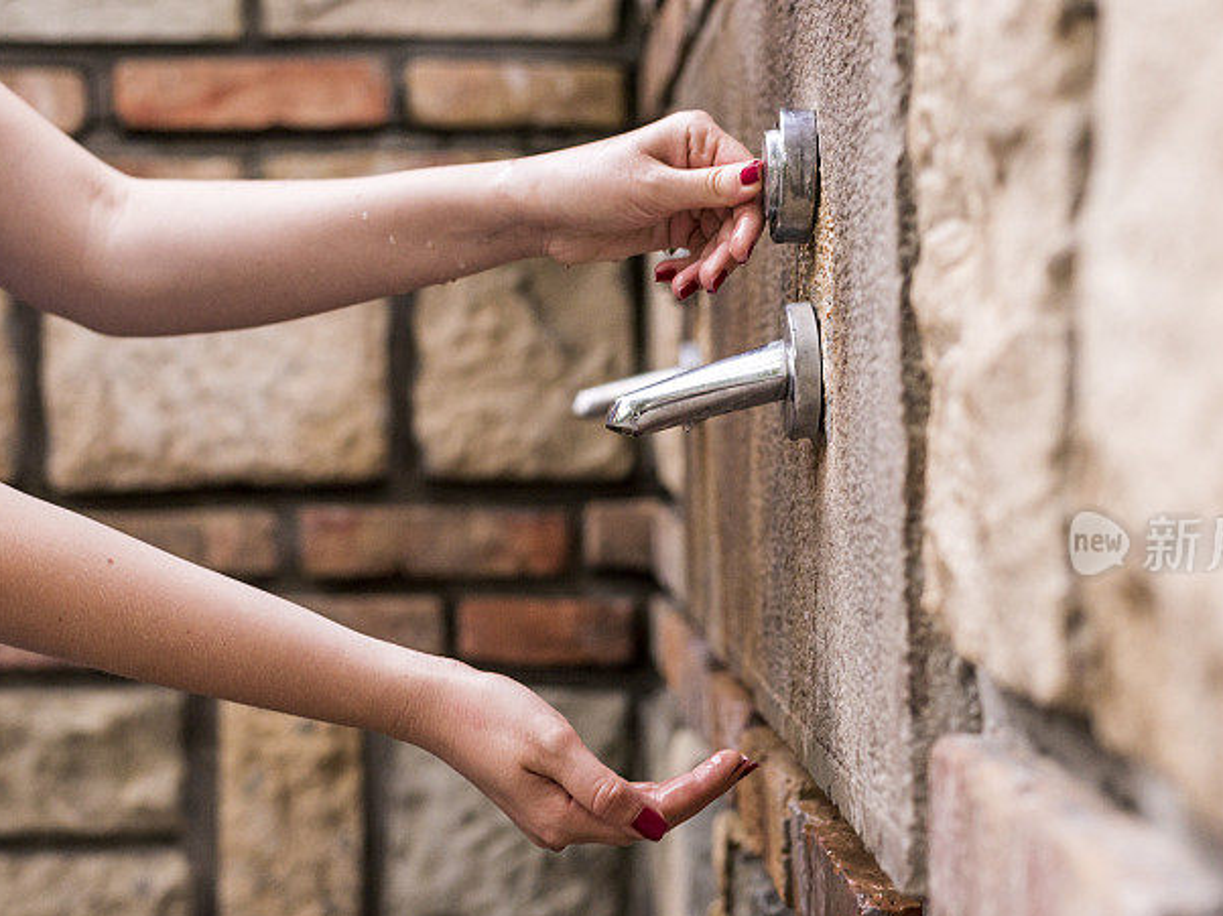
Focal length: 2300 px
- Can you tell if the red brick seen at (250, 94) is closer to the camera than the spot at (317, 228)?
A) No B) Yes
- A
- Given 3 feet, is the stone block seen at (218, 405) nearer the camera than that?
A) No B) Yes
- A
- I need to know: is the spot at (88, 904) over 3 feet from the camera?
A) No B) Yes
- B
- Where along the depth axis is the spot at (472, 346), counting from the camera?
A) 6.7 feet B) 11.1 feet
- A
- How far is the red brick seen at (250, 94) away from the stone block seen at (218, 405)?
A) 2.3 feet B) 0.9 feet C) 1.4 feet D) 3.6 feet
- B
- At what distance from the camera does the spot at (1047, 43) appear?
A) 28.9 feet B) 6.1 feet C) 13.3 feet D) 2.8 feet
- D
